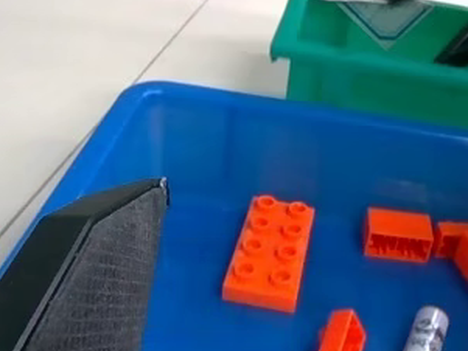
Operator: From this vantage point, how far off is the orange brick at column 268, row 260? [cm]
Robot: 26.4 cm or so.
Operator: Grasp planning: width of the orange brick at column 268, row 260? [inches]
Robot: It measures about 1.2 in.
